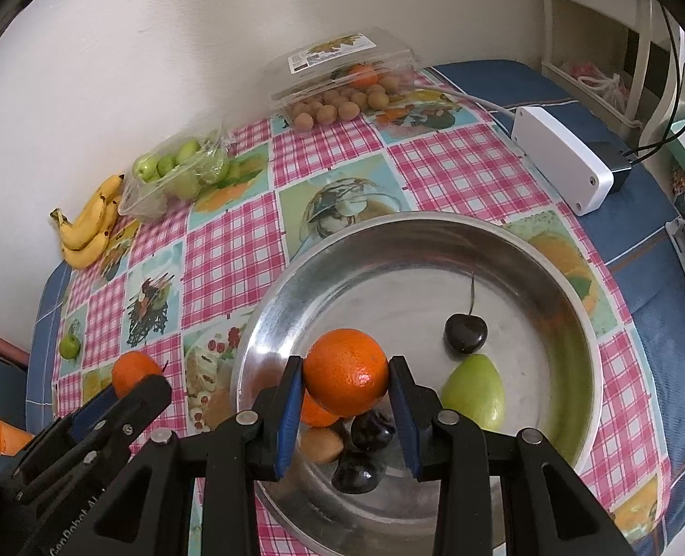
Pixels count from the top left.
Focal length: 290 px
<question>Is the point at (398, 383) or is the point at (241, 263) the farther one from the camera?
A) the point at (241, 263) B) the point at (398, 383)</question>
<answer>A)</answer>
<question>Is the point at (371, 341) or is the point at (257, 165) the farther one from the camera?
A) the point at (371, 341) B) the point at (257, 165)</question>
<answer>B)</answer>
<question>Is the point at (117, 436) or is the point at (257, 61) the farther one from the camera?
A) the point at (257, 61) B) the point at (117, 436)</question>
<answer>A)</answer>
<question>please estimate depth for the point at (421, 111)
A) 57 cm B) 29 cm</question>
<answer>B)</answer>
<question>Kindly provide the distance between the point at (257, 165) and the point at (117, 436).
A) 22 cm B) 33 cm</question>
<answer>B)</answer>
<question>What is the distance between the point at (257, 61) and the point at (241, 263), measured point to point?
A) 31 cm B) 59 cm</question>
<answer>A)</answer>
